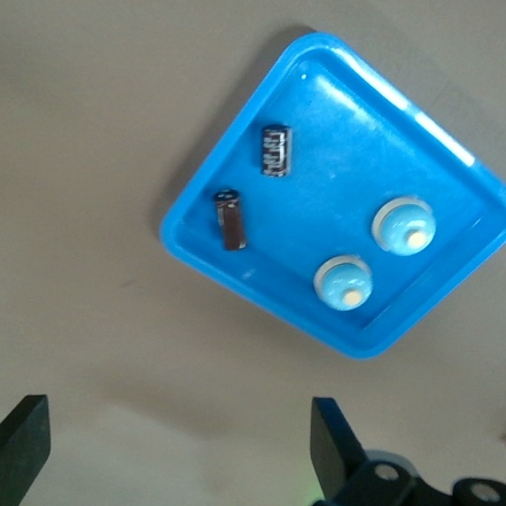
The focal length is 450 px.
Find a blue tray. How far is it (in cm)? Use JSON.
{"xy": [368, 149], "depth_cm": 46.5}
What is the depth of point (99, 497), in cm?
73.2
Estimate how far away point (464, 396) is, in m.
0.658
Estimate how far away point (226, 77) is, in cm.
42.6
